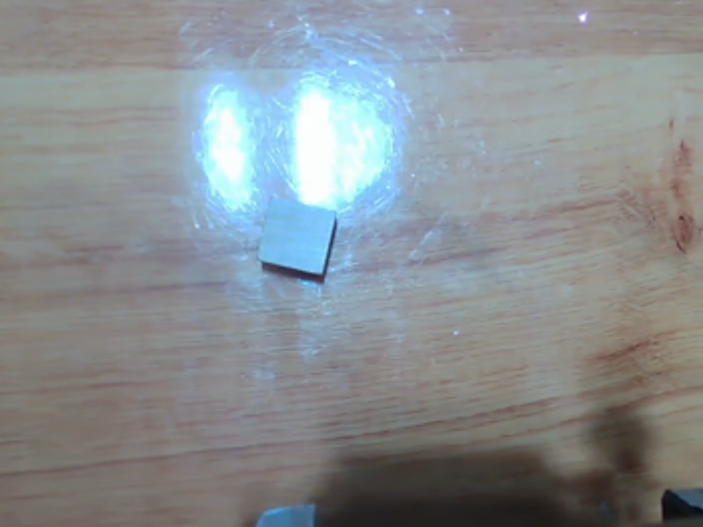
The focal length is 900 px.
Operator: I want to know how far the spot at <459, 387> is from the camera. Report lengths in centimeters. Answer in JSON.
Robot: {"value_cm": 42.6}
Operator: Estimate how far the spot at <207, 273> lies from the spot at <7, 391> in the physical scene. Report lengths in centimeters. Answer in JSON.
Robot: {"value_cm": 11.0}
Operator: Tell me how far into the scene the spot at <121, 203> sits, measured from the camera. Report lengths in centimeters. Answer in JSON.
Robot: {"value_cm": 42.5}
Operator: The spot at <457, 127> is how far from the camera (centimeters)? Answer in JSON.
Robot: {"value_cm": 42.9}
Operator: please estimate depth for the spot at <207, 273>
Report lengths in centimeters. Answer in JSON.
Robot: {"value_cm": 42.5}
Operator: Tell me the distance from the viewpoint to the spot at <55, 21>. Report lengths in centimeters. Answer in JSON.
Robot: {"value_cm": 42.5}
